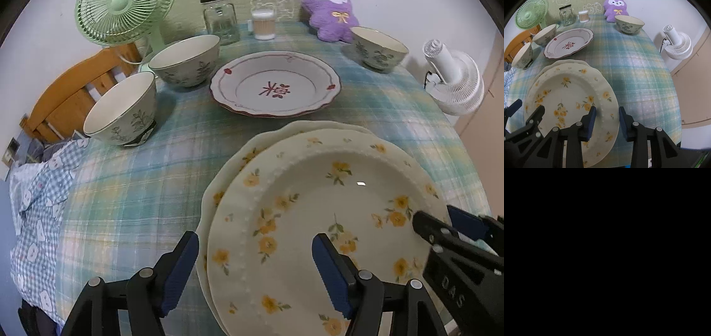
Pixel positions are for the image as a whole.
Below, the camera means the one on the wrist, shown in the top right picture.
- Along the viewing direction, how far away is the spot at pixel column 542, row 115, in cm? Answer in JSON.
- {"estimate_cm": 10}
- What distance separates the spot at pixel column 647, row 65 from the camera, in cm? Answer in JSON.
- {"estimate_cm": 21}
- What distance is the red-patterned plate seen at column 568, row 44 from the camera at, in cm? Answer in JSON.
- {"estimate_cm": 23}
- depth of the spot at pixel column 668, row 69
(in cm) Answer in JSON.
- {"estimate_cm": 21}
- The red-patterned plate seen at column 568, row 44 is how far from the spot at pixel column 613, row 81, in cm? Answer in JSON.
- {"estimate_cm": 21}
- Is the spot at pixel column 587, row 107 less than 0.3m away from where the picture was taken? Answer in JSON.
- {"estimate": true}
